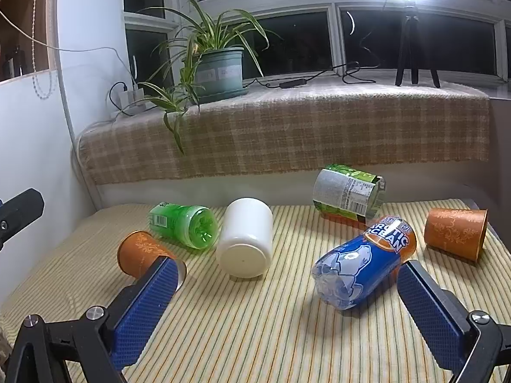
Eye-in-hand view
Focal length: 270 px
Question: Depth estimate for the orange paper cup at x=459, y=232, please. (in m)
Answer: 0.290 m

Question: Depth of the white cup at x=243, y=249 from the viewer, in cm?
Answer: 31.0 cm

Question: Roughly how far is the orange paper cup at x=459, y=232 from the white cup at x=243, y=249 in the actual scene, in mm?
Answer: 279 mm

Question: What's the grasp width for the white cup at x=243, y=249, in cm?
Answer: 6.8 cm

